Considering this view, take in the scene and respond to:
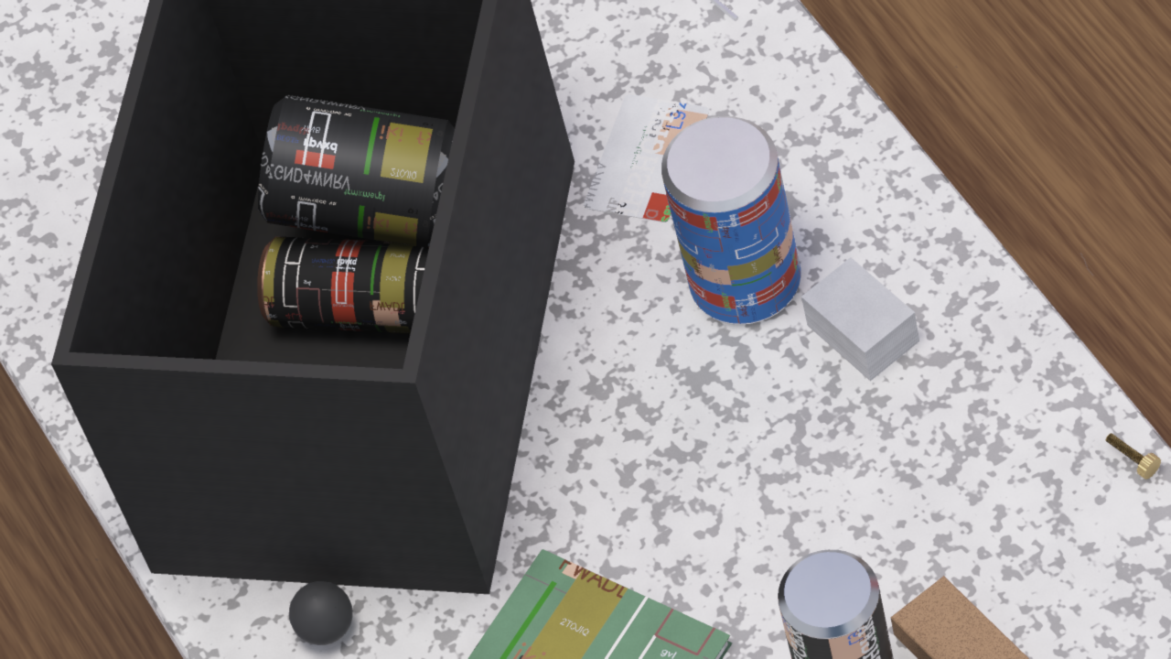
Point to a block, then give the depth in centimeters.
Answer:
[860, 318], 239.9 centimeters

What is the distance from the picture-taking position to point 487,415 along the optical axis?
92.40 inches

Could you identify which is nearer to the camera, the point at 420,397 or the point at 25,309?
the point at 420,397

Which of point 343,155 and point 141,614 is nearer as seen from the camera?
point 343,155

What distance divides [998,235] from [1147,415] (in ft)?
0.672

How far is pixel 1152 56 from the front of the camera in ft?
11.044

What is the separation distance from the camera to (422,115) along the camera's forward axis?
8.208 ft

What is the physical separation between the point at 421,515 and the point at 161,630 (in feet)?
3.096

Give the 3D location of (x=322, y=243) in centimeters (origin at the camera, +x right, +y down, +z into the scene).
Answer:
(-15.4, -5.0, 246.1)

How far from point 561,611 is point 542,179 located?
266mm

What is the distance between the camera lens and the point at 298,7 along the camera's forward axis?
243.0 cm

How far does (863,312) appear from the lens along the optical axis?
2401 millimetres

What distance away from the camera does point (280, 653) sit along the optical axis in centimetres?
237.2

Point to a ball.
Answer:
[320, 613]

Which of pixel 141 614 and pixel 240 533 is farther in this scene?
pixel 141 614

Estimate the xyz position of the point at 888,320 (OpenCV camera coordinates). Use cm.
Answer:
(17.2, -0.5, 239.5)

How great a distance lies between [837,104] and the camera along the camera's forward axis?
252.4 cm

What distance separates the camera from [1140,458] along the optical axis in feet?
7.687

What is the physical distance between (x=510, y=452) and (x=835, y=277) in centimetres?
21.2
